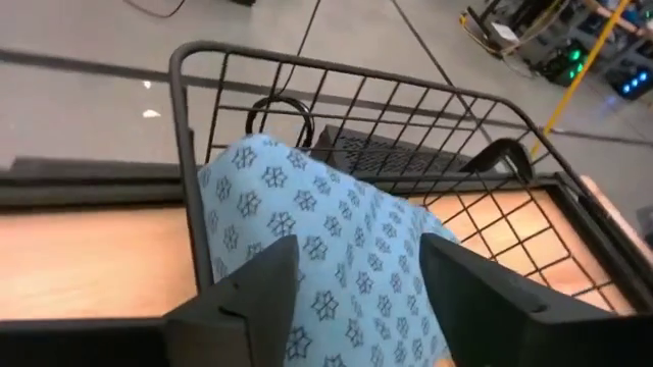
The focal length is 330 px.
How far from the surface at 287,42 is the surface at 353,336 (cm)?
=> Estimated: 216 cm.
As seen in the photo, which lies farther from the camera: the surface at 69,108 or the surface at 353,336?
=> I'd go with the surface at 69,108.
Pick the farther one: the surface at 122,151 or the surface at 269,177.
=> The more distant is the surface at 122,151.
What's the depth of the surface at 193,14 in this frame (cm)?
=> That's 181 cm.
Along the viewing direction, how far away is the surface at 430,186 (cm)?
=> About 36 cm from the camera.
